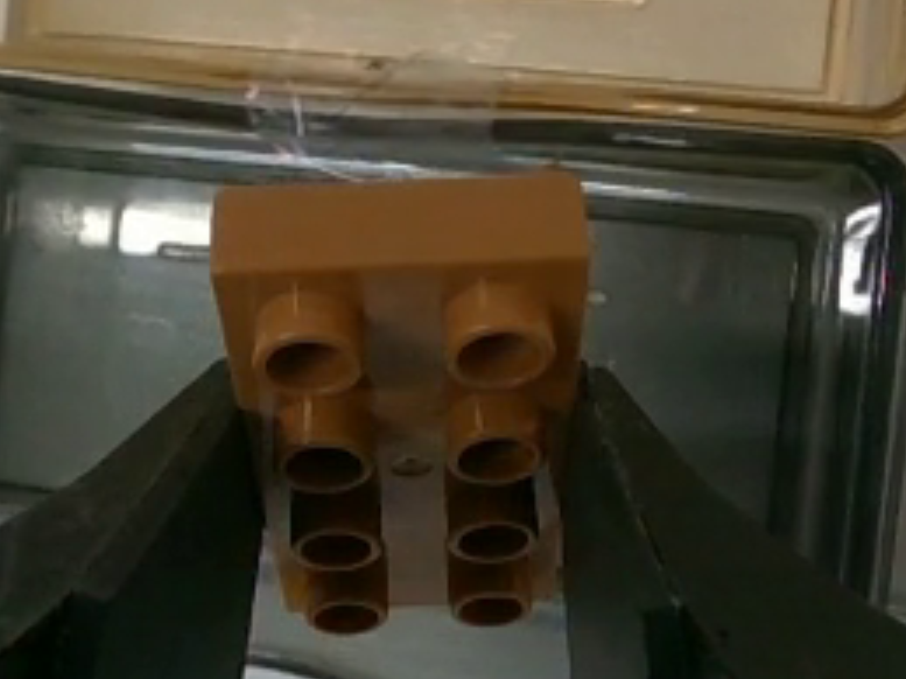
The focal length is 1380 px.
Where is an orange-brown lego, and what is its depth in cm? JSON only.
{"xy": [400, 313], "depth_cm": 12.3}
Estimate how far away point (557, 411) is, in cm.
13.3
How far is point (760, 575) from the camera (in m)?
0.089
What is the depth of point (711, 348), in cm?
21.9
